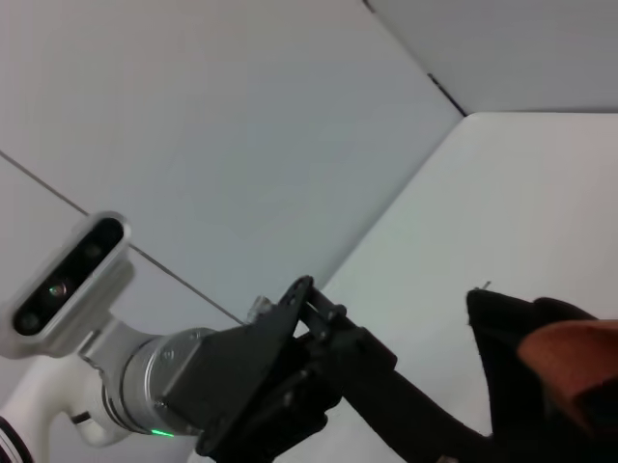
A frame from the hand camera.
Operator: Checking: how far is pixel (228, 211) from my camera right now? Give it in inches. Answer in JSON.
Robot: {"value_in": 28.3}
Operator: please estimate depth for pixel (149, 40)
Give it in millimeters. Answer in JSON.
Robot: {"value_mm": 646}
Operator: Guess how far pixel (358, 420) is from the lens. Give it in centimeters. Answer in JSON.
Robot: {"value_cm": 54.9}
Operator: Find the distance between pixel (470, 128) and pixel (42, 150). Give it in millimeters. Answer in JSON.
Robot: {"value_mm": 504}
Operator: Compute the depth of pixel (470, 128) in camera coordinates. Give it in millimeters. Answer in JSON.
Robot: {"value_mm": 744}
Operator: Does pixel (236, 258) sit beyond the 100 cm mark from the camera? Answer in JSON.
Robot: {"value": false}
